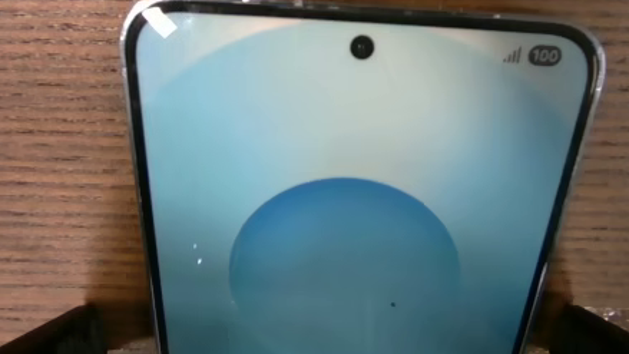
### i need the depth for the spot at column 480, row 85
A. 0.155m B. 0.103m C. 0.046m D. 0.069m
D

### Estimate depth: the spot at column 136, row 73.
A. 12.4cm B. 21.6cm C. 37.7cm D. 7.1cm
D

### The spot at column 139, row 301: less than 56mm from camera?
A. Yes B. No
B

